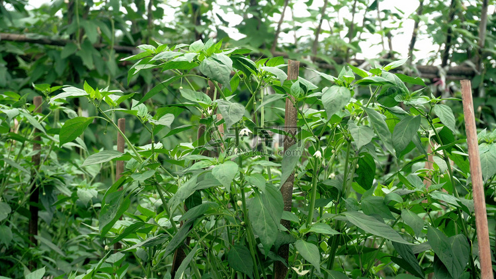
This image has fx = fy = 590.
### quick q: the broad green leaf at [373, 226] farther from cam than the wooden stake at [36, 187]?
No.

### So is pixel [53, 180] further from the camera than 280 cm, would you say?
No.

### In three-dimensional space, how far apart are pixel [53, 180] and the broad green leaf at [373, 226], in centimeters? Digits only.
111.0

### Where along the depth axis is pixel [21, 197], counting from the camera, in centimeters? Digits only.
189.6

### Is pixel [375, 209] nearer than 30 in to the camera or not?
No.

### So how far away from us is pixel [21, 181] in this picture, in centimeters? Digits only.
195.1

